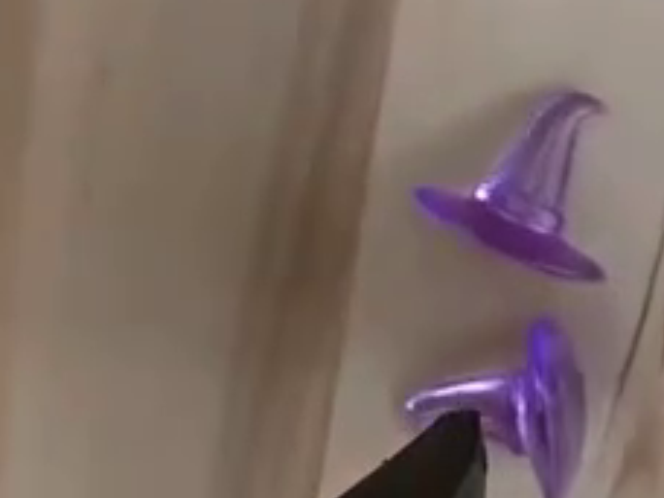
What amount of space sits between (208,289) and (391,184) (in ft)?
0.091

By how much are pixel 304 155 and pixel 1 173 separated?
0.128ft

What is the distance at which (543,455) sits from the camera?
120 mm

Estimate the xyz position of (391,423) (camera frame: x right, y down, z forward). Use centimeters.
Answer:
(0.8, 2.3, 12.4)

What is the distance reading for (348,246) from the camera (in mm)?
121

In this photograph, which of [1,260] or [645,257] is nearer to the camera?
[645,257]

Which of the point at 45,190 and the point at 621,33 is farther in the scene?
the point at 45,190

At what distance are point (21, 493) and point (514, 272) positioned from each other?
74mm

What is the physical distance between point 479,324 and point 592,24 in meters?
0.039

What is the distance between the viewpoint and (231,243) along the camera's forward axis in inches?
4.93

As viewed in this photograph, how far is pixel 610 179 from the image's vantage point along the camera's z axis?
0.366ft

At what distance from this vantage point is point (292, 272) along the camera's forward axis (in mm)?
124

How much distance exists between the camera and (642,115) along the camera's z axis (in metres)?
0.109

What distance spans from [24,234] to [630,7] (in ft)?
0.268

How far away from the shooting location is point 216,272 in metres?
0.126

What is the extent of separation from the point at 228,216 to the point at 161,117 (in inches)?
0.57

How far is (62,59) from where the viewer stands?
12.7cm

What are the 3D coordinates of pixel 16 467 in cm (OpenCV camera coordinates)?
(-4.2, 3.0, 13.9)

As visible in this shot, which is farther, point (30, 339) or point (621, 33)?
point (30, 339)

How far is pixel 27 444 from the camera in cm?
13.8

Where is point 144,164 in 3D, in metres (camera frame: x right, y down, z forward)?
(-0.022, -0.010, 0.126)
